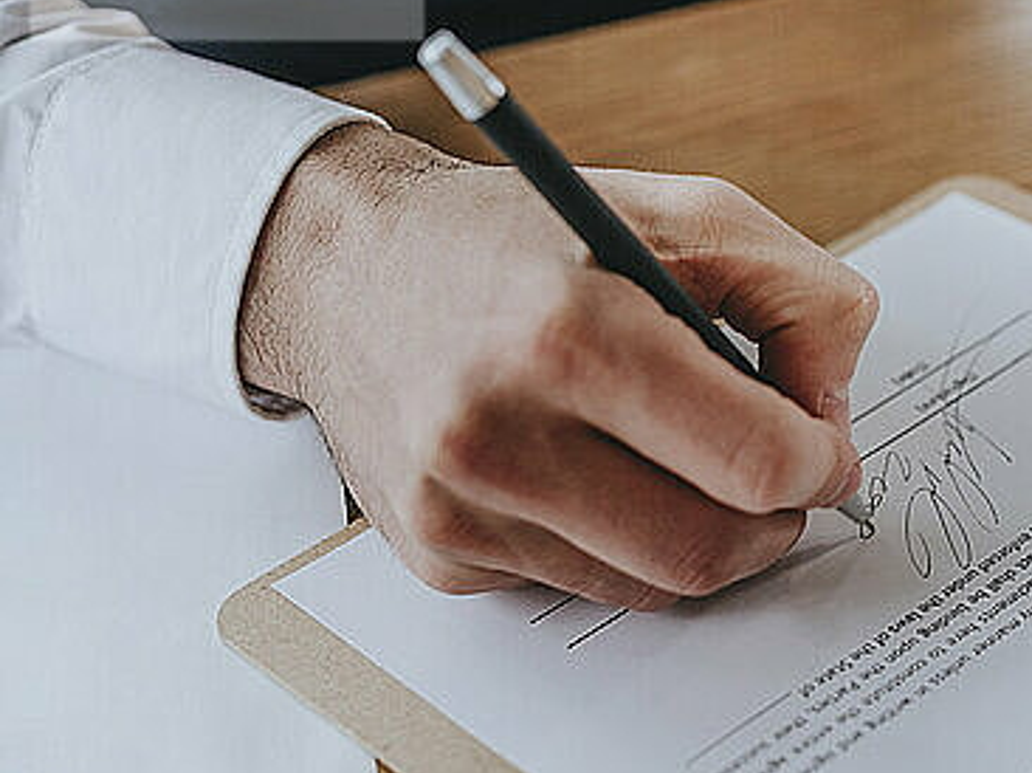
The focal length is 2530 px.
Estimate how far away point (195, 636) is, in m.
0.583
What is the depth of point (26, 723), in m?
0.566
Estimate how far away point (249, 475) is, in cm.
63.0
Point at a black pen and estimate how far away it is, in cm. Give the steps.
Position in the image: (576, 198)
Endpoints: (430, 40), (869, 514)
Span in the image = sqrt((869 - 430)**2 + (514 - 40)**2) = 646 px
Actual span ~ 13.3 cm
Distance from the camera = focal length * actual span / span in the image = 2530 * 13.3 / 646 = 52.1 cm
